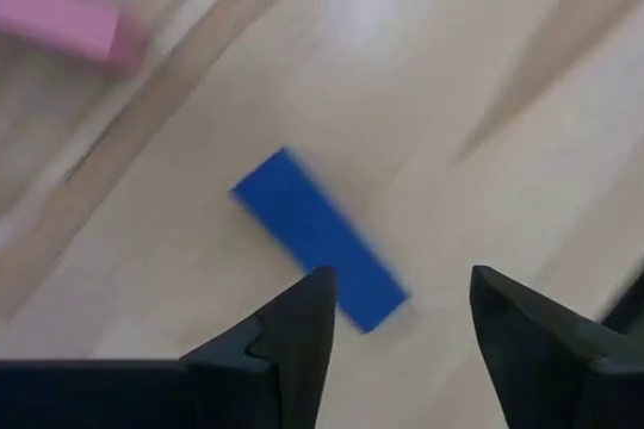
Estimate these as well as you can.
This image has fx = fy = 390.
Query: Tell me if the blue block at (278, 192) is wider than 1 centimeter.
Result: Yes
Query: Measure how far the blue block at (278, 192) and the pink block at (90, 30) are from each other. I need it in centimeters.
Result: 6.8
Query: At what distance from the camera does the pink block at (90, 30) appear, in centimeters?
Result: 10.4
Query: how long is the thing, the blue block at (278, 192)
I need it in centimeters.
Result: 7.6
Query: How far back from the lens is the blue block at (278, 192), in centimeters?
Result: 13.3
